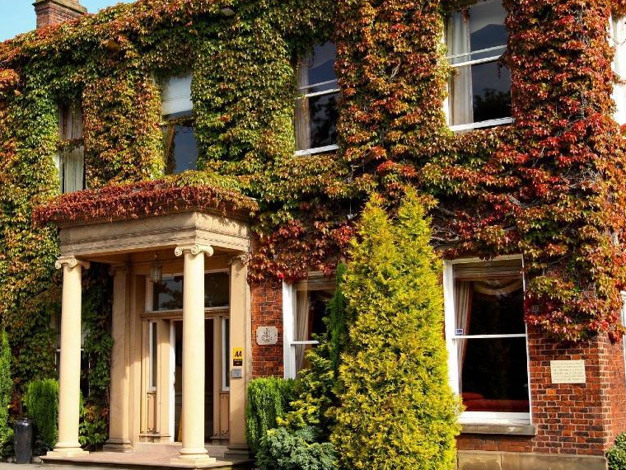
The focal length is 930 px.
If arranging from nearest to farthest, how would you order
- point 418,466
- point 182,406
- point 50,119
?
point 418,466, point 182,406, point 50,119

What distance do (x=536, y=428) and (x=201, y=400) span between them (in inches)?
187

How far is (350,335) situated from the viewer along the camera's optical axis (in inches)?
495

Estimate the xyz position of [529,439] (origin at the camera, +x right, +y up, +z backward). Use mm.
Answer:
(2860, -2707, -12581)

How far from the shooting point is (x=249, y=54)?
15.6 metres

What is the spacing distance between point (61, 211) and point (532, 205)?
7.48 m

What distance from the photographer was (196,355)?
13.8 m

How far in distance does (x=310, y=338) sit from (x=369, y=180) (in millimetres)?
2682

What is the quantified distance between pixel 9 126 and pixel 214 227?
624 cm

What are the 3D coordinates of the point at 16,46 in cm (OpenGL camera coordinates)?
(-601, 382, -1845)

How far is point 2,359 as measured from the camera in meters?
16.6

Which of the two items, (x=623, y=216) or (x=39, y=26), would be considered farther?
(x=39, y=26)

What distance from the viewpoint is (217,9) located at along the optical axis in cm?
1586

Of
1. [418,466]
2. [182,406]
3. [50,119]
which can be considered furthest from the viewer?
[50,119]

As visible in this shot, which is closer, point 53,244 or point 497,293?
point 497,293

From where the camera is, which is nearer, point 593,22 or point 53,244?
point 593,22

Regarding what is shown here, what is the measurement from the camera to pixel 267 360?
1473 cm

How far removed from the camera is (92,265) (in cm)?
1666

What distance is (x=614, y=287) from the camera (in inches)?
492

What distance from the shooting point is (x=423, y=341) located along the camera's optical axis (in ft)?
40.6

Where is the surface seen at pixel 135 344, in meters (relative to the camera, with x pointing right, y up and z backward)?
(-3.13, -1.93, -16.24)

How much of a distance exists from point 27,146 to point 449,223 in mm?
8816

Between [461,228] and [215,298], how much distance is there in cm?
470
